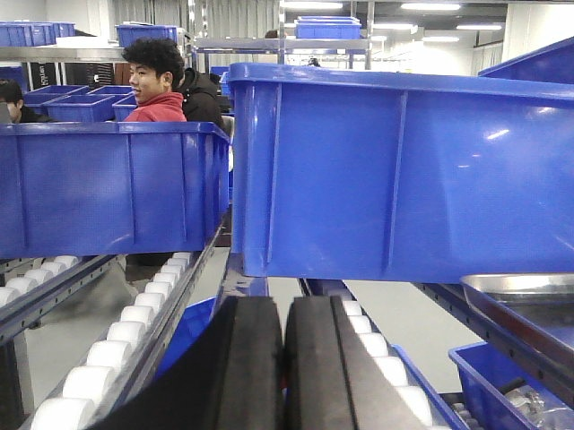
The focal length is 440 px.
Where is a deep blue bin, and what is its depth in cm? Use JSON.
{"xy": [373, 175], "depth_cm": 37.8}
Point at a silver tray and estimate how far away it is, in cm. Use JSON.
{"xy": [531, 305], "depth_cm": 36.2}
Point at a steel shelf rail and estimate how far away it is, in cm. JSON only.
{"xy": [554, 375], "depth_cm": 28.9}
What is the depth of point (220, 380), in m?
0.075
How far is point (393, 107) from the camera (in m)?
0.364
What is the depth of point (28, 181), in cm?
56.9
